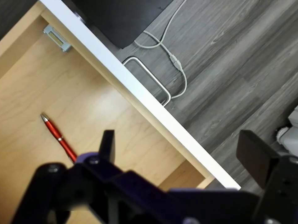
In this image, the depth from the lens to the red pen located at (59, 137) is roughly 0.387 m.
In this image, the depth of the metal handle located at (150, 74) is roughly 1.101 m.
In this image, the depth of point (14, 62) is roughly 0.345 m.
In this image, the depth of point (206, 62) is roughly 1.153 m.
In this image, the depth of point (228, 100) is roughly 1.220 m.
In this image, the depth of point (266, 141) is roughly 1.322 m.
